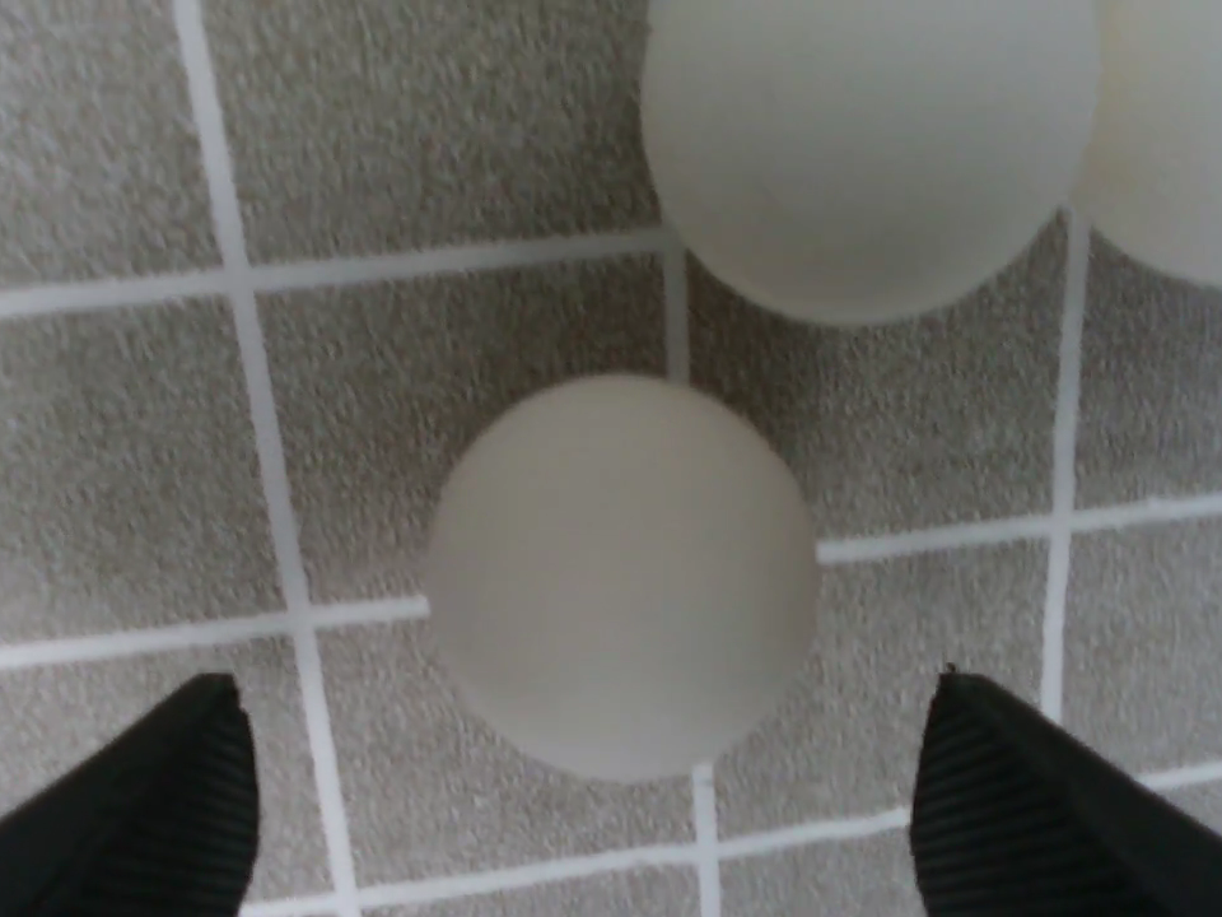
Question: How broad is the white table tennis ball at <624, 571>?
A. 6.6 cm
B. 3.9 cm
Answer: B.

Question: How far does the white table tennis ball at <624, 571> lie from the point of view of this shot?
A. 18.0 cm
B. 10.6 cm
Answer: B.

